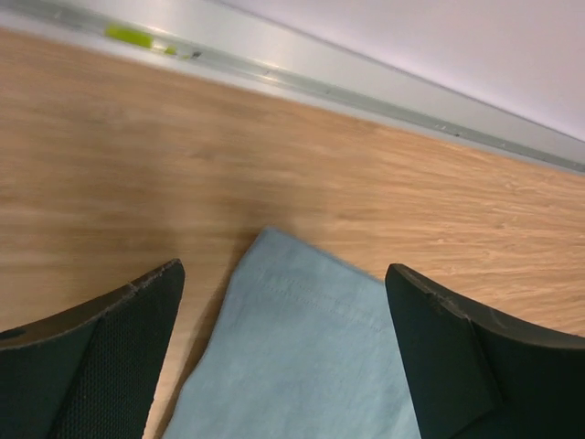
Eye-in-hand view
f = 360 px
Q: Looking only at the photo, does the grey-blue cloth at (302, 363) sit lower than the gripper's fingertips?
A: yes
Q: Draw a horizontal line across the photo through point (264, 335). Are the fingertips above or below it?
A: above
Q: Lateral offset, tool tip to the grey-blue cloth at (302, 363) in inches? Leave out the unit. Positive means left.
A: -0.3
